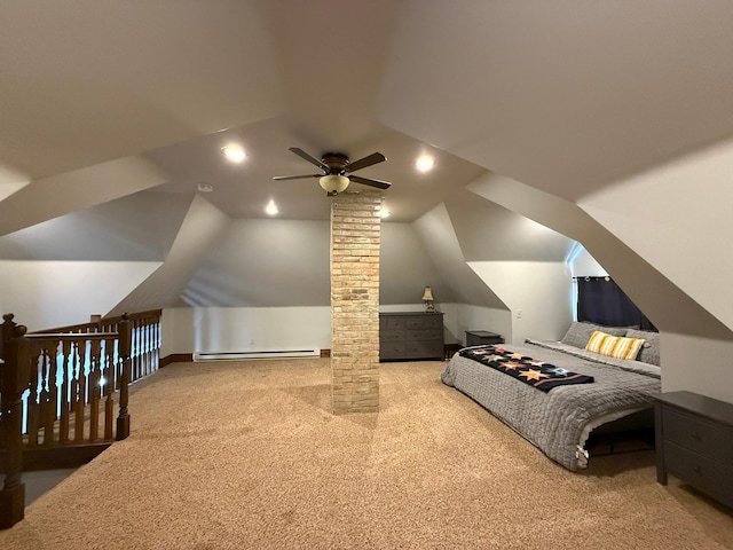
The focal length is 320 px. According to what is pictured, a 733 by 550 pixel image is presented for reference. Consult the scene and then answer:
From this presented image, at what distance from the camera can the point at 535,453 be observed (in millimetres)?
2645

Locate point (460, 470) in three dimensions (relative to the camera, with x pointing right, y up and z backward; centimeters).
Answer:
(71, -148, -238)

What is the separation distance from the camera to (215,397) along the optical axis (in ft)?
13.3

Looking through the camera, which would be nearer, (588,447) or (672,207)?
(672,207)

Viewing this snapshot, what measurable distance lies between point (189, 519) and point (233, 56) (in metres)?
2.55

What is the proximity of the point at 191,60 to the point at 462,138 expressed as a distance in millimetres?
1482

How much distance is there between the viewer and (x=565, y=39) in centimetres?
114

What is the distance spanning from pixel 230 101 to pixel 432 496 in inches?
108

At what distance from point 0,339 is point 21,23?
83.2 inches

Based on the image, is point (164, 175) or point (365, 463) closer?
point (365, 463)

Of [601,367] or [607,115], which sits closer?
[607,115]

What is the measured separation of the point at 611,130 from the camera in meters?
1.45

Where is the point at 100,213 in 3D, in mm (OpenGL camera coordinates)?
(-3119, 718, -3693)

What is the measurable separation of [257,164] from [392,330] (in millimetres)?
3913

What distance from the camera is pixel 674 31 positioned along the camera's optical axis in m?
0.98

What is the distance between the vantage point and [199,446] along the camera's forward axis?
2.79 metres

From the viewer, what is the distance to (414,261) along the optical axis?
19.4 feet

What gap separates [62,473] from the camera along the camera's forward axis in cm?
283

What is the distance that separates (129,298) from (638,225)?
559 cm

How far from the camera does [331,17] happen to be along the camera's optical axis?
131cm

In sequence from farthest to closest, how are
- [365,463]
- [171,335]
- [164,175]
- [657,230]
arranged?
[171,335], [164,175], [365,463], [657,230]

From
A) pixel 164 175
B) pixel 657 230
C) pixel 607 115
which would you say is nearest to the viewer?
pixel 607 115

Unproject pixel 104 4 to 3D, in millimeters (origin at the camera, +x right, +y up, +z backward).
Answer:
(-847, 877, -1021)
